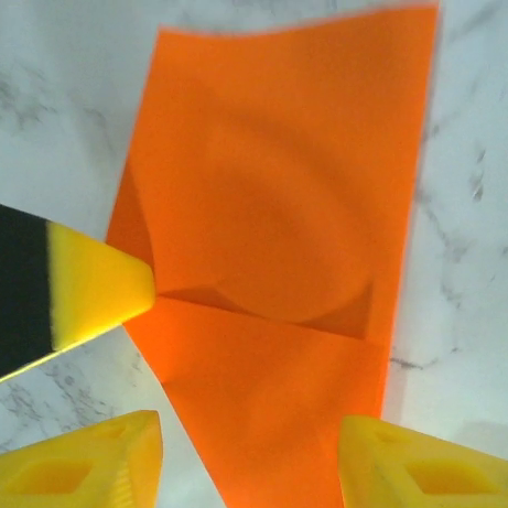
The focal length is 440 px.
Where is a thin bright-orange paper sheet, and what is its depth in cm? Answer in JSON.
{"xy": [269, 179], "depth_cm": 14.5}
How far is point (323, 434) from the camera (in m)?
0.12
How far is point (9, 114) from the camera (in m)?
0.25
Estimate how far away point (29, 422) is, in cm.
20.1
